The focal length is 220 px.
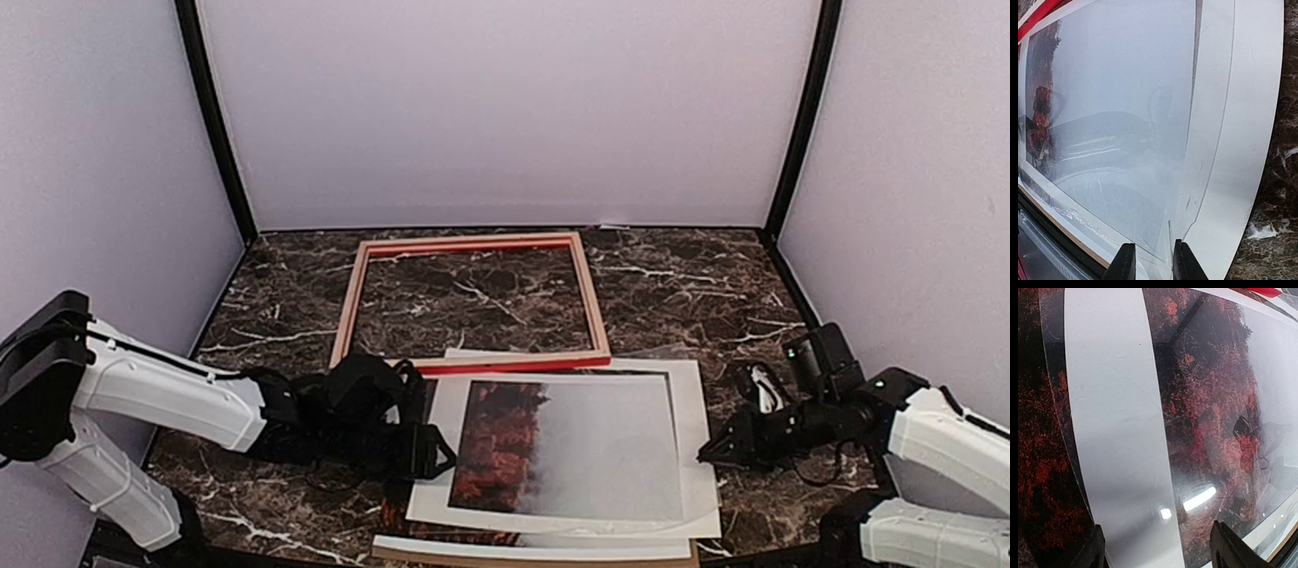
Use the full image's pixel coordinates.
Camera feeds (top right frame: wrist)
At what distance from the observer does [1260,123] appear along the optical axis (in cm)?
11.2

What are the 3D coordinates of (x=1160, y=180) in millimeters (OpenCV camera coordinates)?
(2, 30, 159)

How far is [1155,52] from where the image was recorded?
148mm

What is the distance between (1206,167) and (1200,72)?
0.198 ft

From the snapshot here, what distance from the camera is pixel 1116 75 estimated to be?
0.571 ft

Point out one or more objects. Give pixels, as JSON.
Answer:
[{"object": "clear sheet", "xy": [1134, 148]}]

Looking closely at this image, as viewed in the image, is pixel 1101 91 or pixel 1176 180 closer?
pixel 1176 180

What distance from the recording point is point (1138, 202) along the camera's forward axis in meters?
0.176

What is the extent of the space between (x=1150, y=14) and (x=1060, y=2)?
0.160 meters

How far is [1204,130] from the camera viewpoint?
5.23 inches

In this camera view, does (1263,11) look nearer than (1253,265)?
Yes

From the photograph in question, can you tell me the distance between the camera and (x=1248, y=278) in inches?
4.90

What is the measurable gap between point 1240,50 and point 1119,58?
99 millimetres

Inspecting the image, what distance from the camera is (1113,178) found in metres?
0.193

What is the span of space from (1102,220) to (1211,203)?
0.129 metres

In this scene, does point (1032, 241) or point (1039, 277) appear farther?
point (1039, 277)

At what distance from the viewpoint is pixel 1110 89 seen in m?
0.180

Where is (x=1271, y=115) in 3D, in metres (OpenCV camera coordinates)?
(0.063, -0.014, 0.108)
